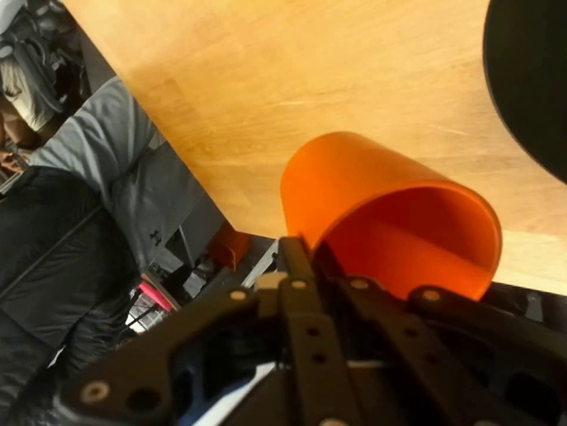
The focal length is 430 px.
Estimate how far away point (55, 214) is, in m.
0.96
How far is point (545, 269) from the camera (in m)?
0.35
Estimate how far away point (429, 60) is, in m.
0.29
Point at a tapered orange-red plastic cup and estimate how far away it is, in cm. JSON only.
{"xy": [408, 229], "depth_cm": 20.1}
